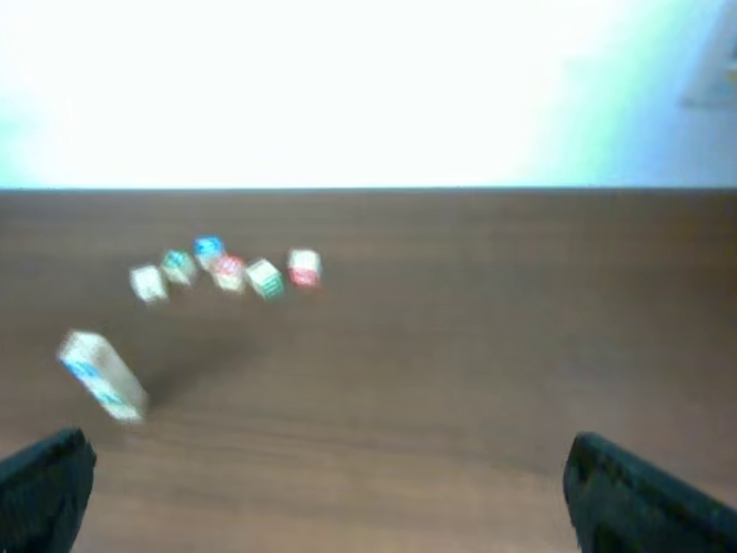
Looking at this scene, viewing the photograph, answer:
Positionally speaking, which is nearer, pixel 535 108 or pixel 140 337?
pixel 140 337

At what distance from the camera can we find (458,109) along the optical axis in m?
0.686

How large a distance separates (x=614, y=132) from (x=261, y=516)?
650 mm

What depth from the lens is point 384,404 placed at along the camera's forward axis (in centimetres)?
52.8

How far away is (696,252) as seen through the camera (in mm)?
667

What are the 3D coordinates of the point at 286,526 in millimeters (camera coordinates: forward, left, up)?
(449, 76, -228)

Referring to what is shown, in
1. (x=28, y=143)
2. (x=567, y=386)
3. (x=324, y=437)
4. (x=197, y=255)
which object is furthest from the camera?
(x=28, y=143)

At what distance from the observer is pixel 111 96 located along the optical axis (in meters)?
0.682

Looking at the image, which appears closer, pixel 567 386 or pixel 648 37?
pixel 567 386

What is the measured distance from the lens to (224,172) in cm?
77.6

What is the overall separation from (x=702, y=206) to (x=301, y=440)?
2.065 ft

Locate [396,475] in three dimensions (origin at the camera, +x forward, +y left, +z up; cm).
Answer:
(48.0, -2.6, -19.0)

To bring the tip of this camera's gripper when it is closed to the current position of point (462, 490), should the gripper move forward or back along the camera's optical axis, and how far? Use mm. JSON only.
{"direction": "forward", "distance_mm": 376}

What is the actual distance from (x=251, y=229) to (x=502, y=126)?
382mm

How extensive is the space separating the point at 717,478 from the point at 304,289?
45.9 cm

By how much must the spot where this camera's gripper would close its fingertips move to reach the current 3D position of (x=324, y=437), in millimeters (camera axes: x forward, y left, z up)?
(410, 37, -128)

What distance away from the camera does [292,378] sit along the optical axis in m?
0.549

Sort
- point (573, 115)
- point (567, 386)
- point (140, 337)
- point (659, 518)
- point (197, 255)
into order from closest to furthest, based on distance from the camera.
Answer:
point (659, 518) < point (567, 386) < point (140, 337) < point (197, 255) < point (573, 115)

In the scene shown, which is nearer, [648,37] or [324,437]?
[324,437]

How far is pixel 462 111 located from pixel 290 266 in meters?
0.315

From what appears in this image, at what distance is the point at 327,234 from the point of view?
27.74 inches

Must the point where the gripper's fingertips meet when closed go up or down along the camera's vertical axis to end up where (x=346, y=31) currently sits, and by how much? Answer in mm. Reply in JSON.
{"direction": "up", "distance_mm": 336}

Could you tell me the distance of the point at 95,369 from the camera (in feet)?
1.449

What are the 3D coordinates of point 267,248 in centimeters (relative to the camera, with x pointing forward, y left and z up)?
(68.8, 14.2, 4.0)

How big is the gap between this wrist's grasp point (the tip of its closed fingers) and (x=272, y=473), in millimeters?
426

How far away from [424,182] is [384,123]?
4.65 inches

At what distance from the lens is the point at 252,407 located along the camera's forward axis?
0.526 meters
